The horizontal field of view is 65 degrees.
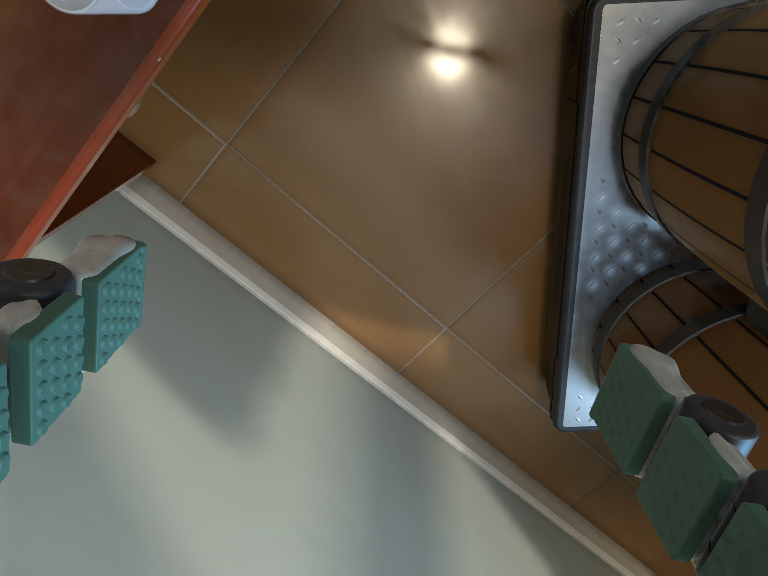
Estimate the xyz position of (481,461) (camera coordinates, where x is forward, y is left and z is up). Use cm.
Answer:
(137.4, -22.3, -39.7)

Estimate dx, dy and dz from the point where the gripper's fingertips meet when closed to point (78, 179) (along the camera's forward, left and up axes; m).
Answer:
(0.300, 0.228, 0.092)

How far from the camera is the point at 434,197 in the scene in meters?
1.212

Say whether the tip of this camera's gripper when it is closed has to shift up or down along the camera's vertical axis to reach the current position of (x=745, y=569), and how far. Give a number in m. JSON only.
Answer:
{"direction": "down", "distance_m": 0.035}

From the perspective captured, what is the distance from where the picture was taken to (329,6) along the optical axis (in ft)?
3.496

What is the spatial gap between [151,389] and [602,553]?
1.222 meters

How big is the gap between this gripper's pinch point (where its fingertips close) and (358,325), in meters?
1.187

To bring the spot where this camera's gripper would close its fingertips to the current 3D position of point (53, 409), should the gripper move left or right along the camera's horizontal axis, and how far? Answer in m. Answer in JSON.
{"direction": "left", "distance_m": 0.059}

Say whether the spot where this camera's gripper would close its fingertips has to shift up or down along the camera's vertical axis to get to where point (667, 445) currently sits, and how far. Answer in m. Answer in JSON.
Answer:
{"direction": "down", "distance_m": 0.021}

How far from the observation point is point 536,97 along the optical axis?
113.2 centimetres

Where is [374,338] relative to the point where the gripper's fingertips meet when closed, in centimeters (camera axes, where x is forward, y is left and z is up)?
(119.8, 2.1, -10.2)

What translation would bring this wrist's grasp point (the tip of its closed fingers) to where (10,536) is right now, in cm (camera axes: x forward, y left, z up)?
(39.6, 33.9, -21.5)

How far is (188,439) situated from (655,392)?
0.749 meters

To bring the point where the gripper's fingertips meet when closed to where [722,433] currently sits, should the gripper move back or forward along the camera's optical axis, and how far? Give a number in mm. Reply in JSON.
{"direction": "back", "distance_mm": 30}

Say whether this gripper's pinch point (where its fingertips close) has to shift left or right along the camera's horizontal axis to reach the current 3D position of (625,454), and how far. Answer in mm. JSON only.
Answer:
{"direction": "right", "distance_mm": 56}

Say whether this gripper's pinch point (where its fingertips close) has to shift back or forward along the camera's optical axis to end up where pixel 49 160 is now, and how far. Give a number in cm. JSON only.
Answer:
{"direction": "forward", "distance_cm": 28.8}

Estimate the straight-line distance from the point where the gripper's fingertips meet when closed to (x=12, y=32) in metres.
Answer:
0.398

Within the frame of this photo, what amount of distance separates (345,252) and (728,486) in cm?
116.7

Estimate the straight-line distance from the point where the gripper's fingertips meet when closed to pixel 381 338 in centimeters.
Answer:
120.2

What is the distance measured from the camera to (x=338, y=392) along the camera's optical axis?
115.5 centimetres
